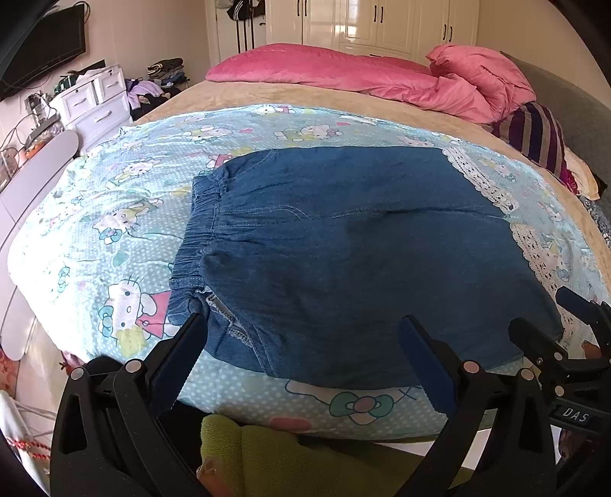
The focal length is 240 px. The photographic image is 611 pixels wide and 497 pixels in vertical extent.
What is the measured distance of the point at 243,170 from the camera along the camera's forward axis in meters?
0.298

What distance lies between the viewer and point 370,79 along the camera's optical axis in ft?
2.258

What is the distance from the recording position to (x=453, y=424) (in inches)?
1.58

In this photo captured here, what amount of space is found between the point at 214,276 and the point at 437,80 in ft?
3.227

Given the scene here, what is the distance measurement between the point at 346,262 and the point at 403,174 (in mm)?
203

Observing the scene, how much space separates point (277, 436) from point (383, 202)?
26.5 cm

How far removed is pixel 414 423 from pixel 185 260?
24.8 centimetres

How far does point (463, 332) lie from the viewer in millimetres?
167

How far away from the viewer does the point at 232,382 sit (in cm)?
15.9

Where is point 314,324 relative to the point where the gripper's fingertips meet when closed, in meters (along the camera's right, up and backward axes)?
(0.009, -0.019, -0.039)

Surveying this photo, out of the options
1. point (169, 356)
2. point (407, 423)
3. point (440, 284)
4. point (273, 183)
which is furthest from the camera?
point (273, 183)

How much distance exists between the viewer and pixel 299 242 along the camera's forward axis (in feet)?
0.730

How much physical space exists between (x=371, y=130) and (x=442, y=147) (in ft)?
0.543

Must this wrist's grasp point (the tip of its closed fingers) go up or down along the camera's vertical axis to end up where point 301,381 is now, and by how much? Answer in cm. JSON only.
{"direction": "down", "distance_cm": 5.8}

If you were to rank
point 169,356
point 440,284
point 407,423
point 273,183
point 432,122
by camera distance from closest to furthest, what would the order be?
point 169,356 → point 407,423 → point 440,284 → point 273,183 → point 432,122

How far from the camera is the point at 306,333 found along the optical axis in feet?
0.537

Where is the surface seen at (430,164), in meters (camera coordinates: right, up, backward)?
(0.226, 0.154, -0.353)

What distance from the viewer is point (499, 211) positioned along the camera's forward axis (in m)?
0.288

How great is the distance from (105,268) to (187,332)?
229 millimetres

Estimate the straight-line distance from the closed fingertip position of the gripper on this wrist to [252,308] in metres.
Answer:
0.051

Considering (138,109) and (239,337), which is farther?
(138,109)

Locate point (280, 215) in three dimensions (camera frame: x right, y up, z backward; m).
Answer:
(-0.024, 0.038, -0.244)

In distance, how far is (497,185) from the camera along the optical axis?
1.127 ft

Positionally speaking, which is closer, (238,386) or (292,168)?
(238,386)

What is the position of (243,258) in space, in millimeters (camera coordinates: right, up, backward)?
(-53, -6, -205)

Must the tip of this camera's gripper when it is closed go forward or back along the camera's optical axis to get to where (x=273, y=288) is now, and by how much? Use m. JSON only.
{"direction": "forward", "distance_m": 0.052}

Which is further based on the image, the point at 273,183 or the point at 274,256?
the point at 273,183
